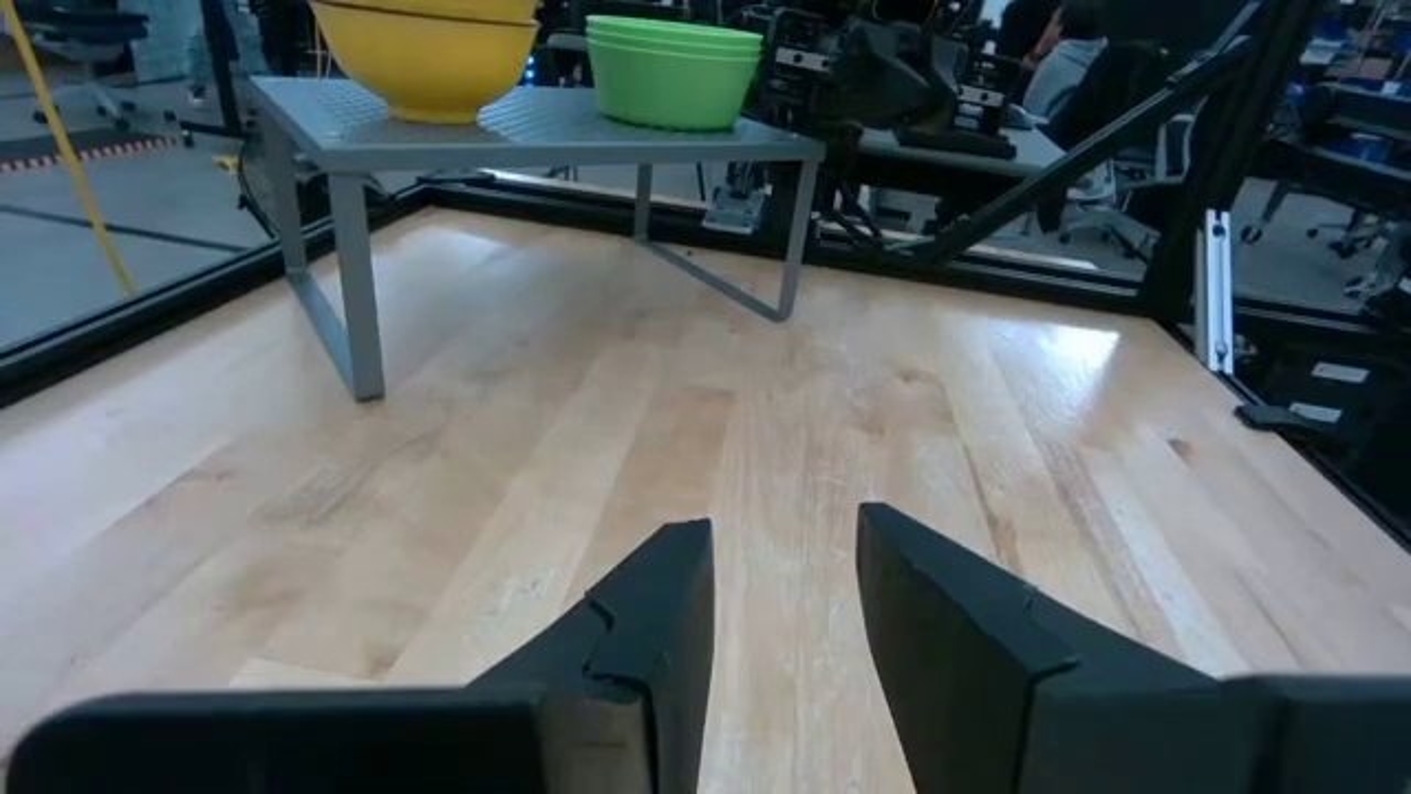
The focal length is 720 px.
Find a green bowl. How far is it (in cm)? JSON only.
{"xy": [664, 89], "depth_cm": 44.2}
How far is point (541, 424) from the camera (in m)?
0.386
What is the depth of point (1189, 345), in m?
0.607
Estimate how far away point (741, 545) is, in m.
0.317
